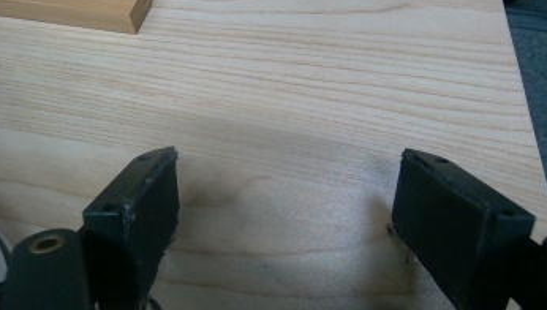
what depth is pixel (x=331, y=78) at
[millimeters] Its depth is about 135 mm.
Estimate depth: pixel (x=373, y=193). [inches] It's about 4.4 in away.
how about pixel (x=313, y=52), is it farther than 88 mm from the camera yes
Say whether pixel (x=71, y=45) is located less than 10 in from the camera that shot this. yes
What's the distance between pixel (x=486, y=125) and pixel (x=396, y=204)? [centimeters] Somewhere around 5.8 cm.
